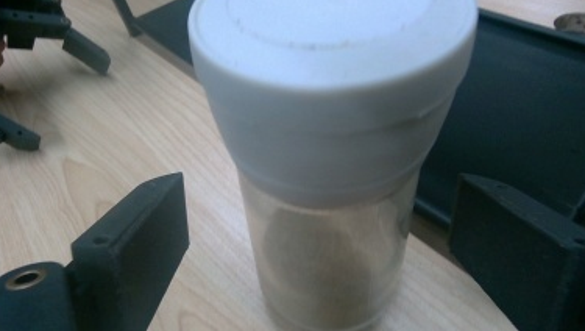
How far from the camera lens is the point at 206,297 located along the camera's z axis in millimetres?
149

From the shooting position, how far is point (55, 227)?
0.182 m

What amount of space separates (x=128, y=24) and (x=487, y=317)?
34.1 centimetres

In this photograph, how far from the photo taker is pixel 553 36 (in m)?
0.220

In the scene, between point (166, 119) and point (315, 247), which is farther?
point (166, 119)

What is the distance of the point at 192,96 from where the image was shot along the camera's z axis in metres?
0.246

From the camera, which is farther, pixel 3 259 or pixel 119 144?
pixel 119 144

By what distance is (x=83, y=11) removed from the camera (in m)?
0.364

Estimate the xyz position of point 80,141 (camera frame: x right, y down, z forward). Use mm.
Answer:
(-144, -16, 227)

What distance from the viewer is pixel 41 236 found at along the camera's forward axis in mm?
178

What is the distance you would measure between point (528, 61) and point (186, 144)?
221 millimetres

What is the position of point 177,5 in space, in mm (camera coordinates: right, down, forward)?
(-109, -151, 318)

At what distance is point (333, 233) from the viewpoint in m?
0.090

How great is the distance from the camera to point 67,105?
0.255m

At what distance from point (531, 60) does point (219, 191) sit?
20.8 cm

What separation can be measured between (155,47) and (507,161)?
282 mm

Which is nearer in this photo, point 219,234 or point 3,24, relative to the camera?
point 219,234
